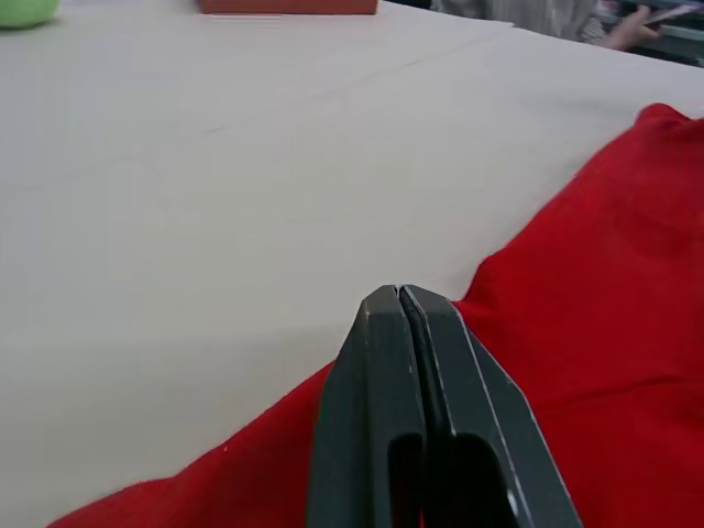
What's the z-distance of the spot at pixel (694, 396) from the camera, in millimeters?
120 mm.
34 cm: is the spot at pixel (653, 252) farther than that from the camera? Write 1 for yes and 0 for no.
0
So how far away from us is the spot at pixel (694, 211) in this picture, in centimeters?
20.3 cm.
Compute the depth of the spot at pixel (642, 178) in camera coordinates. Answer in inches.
8.9 in.
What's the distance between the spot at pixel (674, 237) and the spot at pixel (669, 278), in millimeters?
32 mm.
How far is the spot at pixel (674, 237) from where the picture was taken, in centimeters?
19.1 cm.
